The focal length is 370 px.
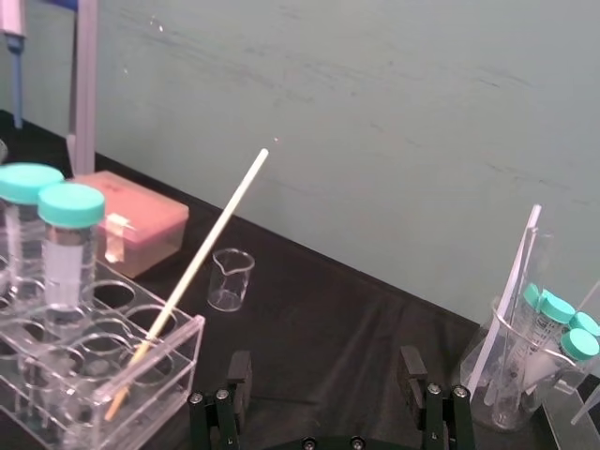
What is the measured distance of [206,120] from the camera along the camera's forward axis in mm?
824

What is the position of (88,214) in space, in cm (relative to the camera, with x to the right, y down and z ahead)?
(-12.7, -1.0, 21.6)

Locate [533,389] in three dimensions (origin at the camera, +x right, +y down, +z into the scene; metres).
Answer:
(0.192, 0.133, 0.306)

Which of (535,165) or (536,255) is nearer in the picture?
(536,255)

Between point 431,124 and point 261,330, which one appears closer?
point 261,330

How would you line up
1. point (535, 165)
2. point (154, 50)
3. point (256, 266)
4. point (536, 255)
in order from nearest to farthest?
point (536, 255) < point (256, 266) < point (535, 165) < point (154, 50)

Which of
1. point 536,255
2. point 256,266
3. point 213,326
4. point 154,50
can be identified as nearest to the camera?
point 536,255

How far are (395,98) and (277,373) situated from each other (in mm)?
549

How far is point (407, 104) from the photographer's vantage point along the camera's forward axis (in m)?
0.67

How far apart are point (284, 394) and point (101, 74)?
903 millimetres

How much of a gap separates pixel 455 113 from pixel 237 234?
0.44 m

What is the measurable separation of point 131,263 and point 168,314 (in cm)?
14.8

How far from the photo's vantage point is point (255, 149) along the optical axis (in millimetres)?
806

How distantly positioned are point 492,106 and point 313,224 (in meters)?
0.41

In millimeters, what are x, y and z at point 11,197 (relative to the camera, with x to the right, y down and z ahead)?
(-174, -20, 218)

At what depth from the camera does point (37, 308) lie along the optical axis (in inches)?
9.29

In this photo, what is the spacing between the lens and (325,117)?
2.398 feet

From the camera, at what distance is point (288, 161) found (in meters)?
0.79

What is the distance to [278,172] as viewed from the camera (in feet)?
2.64

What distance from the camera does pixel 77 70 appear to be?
0.46 m

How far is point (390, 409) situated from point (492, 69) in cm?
57.0

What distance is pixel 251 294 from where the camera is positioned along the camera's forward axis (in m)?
0.40
